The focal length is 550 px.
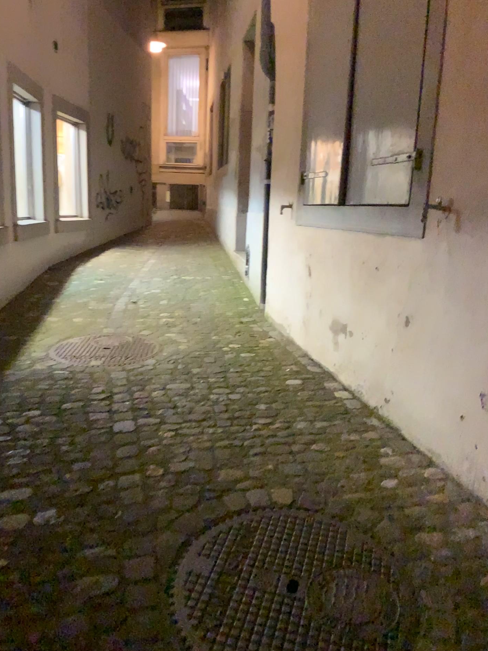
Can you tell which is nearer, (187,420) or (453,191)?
(453,191)

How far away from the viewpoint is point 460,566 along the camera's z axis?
174 cm

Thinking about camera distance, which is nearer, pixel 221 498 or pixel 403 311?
pixel 221 498

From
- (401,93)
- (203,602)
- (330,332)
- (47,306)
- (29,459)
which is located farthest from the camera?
(47,306)

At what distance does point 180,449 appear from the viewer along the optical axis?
2.37m

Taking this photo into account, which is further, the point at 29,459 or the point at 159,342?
the point at 159,342

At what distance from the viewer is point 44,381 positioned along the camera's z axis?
3029mm

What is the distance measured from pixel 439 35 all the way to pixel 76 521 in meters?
2.27

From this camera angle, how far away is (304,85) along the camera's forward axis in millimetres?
3496

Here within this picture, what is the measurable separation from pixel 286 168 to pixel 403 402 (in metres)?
2.07

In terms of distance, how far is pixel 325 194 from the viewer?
322cm

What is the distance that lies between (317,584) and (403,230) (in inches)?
59.4

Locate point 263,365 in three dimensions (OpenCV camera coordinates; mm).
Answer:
(117, 247, 3364)

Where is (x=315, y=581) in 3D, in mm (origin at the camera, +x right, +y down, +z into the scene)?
(215, 774, 1672)

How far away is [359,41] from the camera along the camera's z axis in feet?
9.06

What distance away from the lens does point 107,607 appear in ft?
5.12

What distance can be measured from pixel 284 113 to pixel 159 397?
2.27 meters

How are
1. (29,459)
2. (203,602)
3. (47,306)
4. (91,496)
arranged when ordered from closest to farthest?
(203,602)
(91,496)
(29,459)
(47,306)

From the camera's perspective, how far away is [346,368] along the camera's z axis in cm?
309

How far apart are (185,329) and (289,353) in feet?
2.77

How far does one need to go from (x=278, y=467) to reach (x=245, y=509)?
0.31 m

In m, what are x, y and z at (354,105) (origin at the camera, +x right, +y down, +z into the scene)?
(0.57, -1.14, 2.86)

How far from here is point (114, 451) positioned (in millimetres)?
2337
